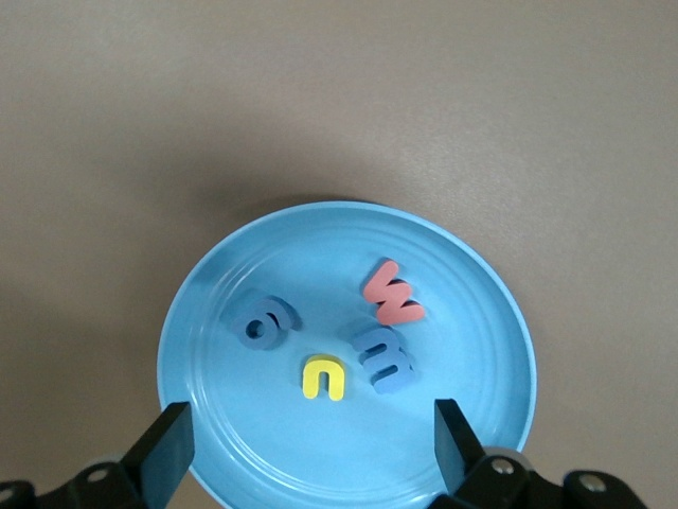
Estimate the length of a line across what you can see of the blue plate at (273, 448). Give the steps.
Actual span ≈ 19.1 cm
Opposite edges: (159, 355), (533, 355)
Apparent span = 533 - 159 = 374 px
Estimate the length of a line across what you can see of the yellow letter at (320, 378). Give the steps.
Actual span ≈ 2.3 cm
Opposite edges: (303, 378), (344, 378)
Apparent span = 344 - 303 = 41 px
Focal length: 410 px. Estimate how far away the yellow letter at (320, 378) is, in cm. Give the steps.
Distance = focal length * actual span / apparent span = 410 * 2.3 / 41 = 23.0 cm
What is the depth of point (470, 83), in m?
0.20
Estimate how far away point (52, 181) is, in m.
0.23
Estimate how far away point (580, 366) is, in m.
0.23
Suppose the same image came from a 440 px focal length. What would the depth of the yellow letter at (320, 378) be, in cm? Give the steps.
Distance = focal length * actual span / apparent span = 440 * 2.3 / 41 = 24.7 cm
